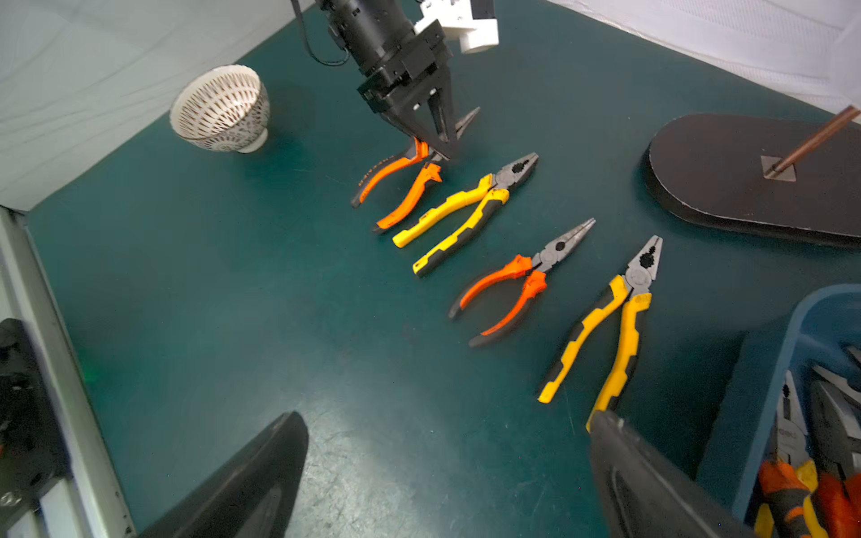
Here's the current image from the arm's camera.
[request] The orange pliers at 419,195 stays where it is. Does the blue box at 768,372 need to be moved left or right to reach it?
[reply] left
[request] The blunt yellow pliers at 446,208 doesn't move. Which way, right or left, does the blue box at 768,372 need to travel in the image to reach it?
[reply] left
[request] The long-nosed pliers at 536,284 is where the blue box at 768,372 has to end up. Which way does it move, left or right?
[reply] left
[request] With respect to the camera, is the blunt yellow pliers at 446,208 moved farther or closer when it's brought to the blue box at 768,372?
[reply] closer
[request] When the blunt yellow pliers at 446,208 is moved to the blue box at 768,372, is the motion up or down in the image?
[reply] down
